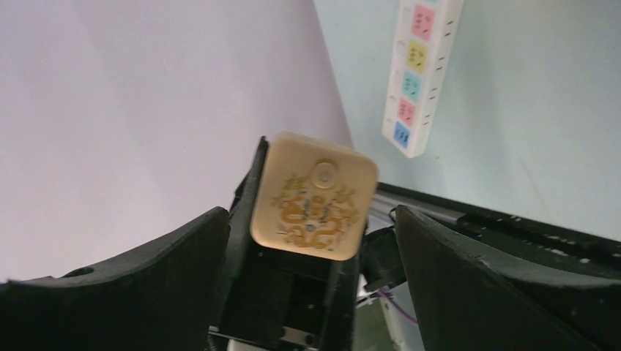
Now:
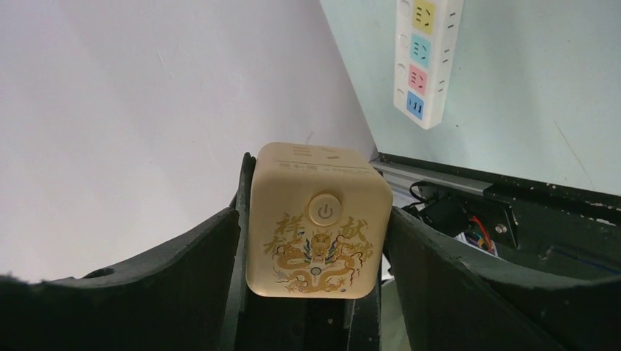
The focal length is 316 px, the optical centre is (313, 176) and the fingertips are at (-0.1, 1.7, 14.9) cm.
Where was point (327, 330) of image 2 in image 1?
[307, 313]
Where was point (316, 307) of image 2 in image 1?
[300, 290]
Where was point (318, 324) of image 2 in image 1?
[299, 306]
